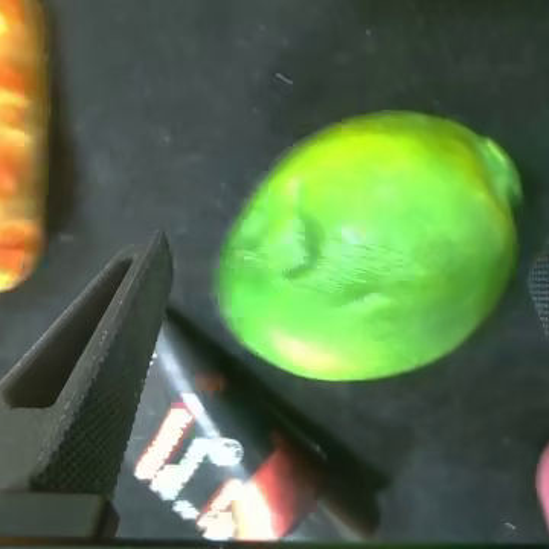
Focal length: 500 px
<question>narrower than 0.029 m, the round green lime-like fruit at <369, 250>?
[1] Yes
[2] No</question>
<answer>2</answer>
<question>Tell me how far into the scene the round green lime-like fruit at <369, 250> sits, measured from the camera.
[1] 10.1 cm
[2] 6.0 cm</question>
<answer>1</answer>
